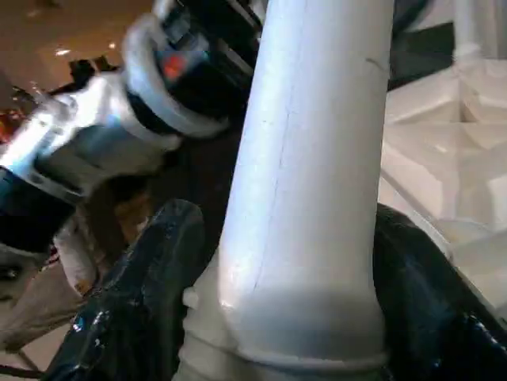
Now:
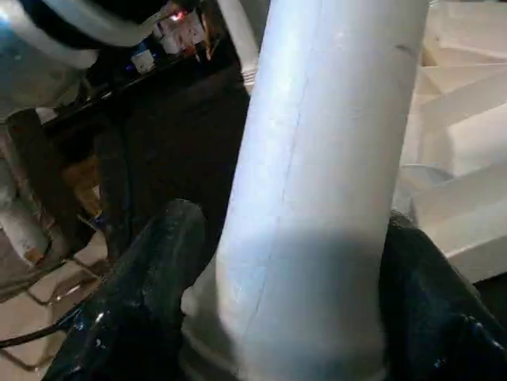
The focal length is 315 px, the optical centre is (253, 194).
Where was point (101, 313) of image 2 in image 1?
on the gripper
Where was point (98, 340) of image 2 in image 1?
on the gripper
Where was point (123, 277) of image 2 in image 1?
on the gripper
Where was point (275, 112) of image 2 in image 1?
moved
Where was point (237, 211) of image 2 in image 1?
moved
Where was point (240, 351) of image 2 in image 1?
moved
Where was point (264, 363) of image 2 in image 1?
moved
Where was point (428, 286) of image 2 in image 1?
on the gripper
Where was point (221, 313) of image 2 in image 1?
moved
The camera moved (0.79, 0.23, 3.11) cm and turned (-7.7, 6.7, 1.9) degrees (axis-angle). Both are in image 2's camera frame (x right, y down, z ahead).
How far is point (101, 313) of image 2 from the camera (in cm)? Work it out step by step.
Same point in image 1: it moves with the camera, so can't triangulate
Depth by eye ~ 5.7 cm
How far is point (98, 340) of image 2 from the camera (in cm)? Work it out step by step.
Same point in image 1: it moves with the camera, so can't triangulate
Depth by eye ~ 5.4 cm
